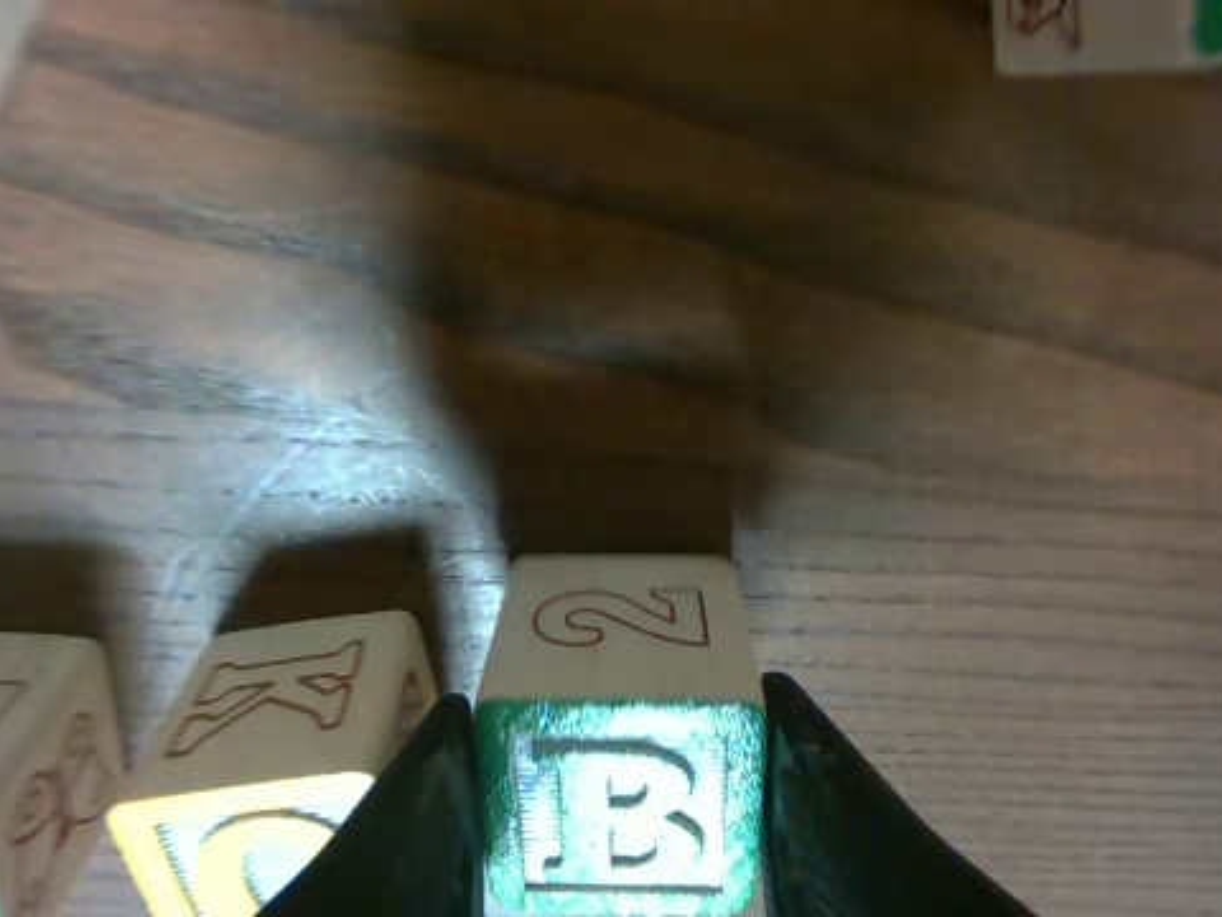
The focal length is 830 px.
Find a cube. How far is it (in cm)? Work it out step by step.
Location: (619, 704)
Opposite edges: (479, 734), (762, 734)
Span in the image = 762 - 479 = 283 px
True span ~ 2.8 cm
Distance = focal length * true span / span in the image = 830 * 2.8 / 283 = 8.2 cm
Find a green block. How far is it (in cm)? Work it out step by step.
Location: (625, 778)
Opposite edges: (484, 807), (759, 807)
Span in the image = 759 - 484 = 275 px
True span ~ 2.8 cm
Distance = focal length * true span / span in the image = 830 * 2.8 / 275 = 8.5 cm
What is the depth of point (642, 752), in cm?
8.3
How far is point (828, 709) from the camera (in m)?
0.125
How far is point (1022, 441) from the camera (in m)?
0.109
